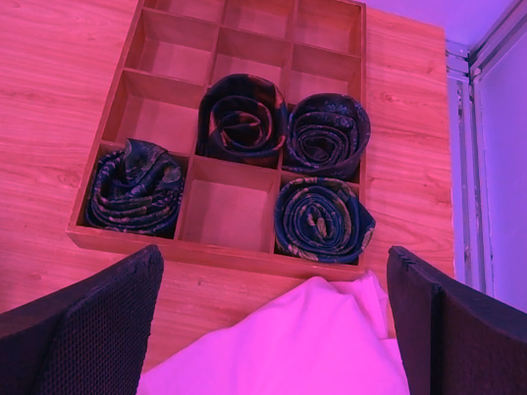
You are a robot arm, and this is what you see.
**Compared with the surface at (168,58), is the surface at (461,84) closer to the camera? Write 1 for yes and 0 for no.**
0

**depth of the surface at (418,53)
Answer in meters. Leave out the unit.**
0.571

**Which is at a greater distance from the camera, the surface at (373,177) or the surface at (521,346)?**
surface at (373,177)

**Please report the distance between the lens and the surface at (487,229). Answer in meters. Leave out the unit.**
0.529

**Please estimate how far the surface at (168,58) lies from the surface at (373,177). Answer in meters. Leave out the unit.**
0.274

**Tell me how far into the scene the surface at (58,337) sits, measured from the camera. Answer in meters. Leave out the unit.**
0.085

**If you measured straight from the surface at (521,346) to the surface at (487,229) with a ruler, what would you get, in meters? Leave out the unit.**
0.532

